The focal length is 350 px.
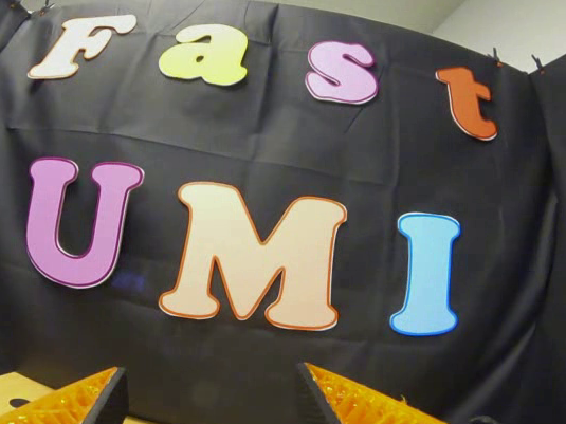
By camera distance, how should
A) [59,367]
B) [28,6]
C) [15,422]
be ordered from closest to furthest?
[15,422] → [59,367] → [28,6]

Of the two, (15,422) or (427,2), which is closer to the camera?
(15,422)

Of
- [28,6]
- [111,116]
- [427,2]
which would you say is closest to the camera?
[111,116]

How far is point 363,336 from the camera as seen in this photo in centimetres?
67.9

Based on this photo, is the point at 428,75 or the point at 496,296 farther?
the point at 428,75

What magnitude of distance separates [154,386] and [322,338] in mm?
373

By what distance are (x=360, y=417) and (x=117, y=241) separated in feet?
2.047

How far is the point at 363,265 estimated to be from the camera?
721 mm

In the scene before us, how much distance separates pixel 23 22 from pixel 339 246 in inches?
52.12

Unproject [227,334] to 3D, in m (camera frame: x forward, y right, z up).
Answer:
(0.641, -0.103, -0.283)

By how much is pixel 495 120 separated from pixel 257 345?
0.977 meters

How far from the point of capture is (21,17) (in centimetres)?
74.7

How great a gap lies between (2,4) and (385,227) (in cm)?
144.1

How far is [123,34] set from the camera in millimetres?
795

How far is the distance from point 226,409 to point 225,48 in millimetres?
1010

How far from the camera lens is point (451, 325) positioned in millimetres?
707

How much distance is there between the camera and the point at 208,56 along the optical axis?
80.0 centimetres

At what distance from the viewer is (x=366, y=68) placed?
34.14 inches

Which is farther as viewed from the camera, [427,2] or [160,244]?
[427,2]

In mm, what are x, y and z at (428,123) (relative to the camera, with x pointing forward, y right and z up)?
(840, 407, 269)

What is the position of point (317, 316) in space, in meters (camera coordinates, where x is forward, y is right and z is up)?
(0.677, 0.080, -0.245)

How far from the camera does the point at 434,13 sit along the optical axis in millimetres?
1872

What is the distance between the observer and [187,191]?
2.224 feet
